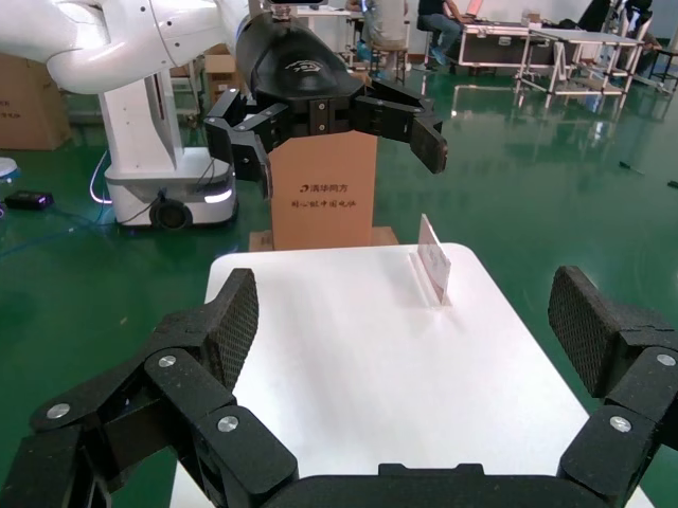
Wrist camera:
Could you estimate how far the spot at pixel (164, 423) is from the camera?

101 mm

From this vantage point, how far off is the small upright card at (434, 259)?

824 mm

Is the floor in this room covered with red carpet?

No, the floor is smooth, shiny and green.

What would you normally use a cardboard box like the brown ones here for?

Packing and shipping things

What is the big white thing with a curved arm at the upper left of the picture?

It is a white robot with a jointed arm.

